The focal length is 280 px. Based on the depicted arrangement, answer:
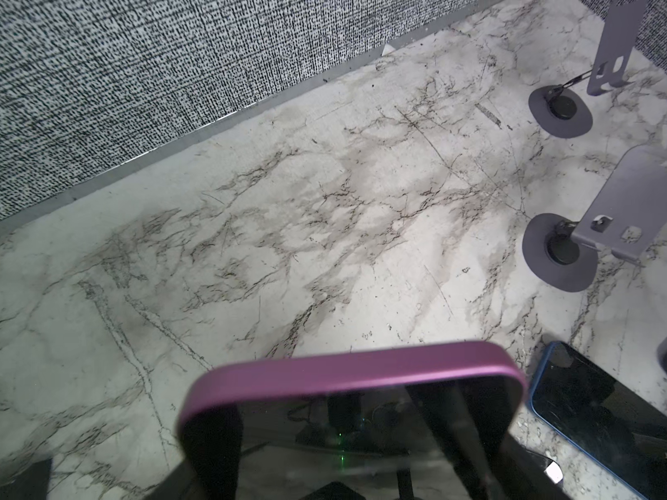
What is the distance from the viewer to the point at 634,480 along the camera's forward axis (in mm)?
215

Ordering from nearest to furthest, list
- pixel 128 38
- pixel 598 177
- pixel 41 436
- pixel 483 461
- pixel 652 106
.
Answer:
pixel 483 461 < pixel 41 436 < pixel 128 38 < pixel 598 177 < pixel 652 106

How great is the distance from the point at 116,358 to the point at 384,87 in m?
0.39

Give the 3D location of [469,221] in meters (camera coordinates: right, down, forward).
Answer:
(0.149, -0.029, 0.296)

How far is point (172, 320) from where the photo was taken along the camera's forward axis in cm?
26.3

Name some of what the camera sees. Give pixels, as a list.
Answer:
- phone (351, 368)

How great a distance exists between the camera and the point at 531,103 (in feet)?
1.14

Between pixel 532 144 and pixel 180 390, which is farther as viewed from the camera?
pixel 532 144

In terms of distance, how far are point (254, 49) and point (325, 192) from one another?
0.577 feet

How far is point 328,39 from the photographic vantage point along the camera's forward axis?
36.2 centimetres

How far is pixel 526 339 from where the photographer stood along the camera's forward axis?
25.7 centimetres

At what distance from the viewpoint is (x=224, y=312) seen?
266 millimetres

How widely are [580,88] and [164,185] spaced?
53.4cm

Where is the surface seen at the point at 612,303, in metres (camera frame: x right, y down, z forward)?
(0.289, 0.052, 0.268)

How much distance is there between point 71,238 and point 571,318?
495mm

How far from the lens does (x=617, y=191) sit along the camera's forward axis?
213mm

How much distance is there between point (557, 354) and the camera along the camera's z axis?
0.24 m

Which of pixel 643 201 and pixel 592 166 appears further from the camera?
pixel 592 166
